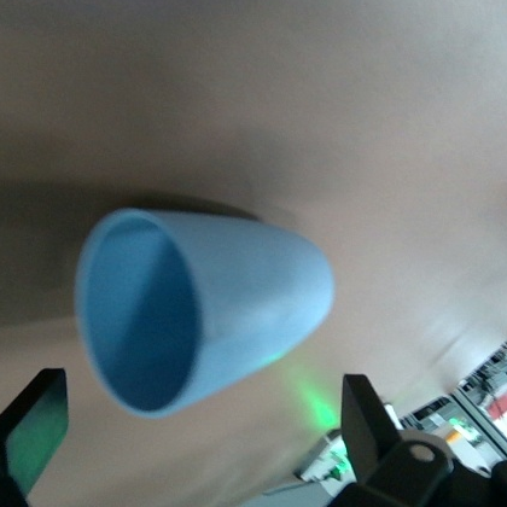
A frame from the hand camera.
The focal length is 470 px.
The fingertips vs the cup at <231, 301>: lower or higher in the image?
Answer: Lower.
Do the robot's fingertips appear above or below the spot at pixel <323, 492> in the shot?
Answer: Above.
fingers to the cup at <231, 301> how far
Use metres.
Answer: 0.036 m.
